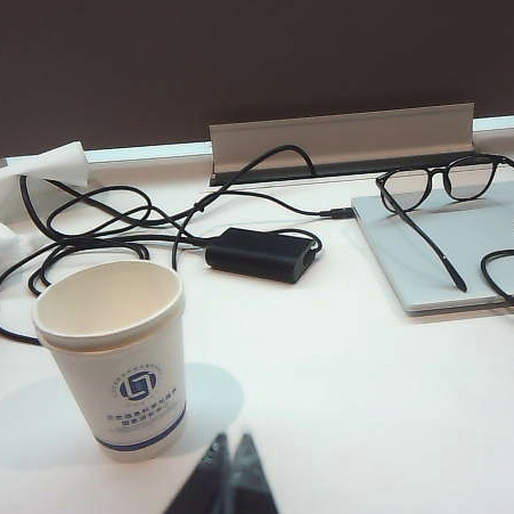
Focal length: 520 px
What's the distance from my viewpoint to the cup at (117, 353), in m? Depth: 0.248m.
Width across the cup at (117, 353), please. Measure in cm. It's about 6.4cm across.
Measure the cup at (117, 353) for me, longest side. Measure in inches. Estimated 4.1in.
